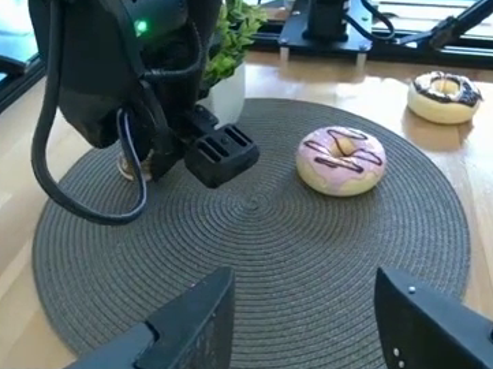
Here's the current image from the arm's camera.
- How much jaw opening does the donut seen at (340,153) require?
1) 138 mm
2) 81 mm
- 2)
